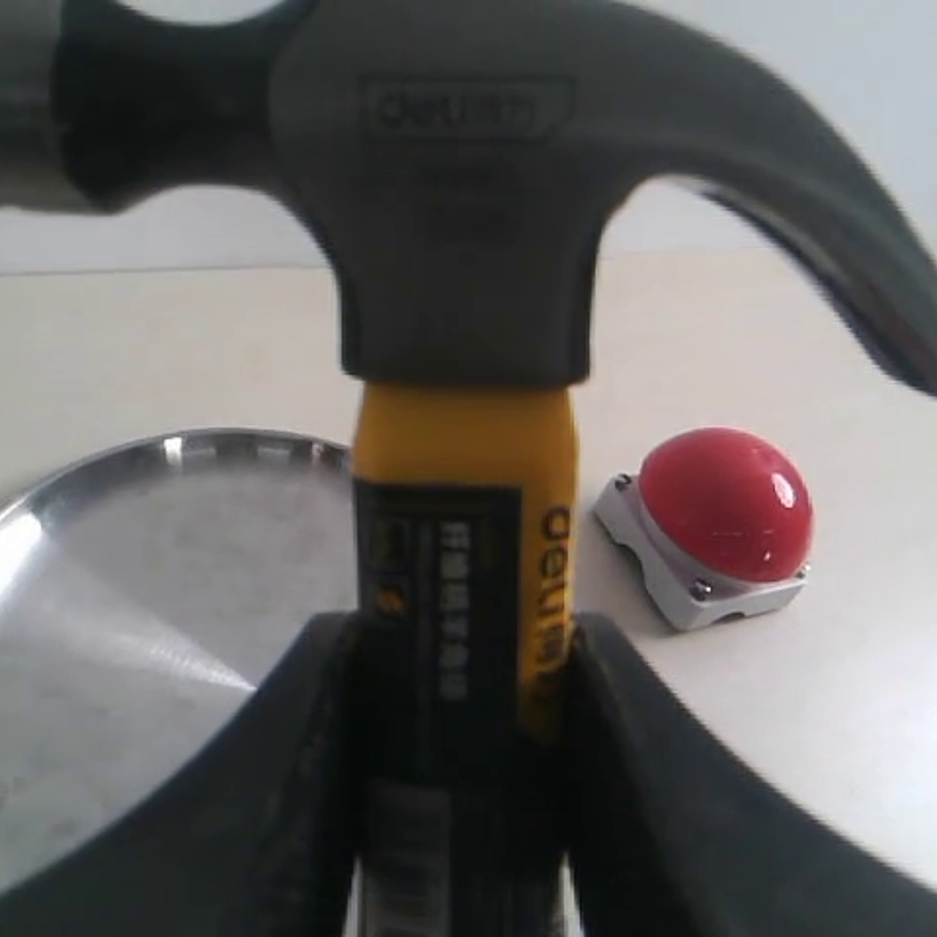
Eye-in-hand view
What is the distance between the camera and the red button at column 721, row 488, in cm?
47.1 cm
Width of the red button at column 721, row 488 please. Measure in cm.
8.9 cm
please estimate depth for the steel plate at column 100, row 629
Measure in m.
0.387 m
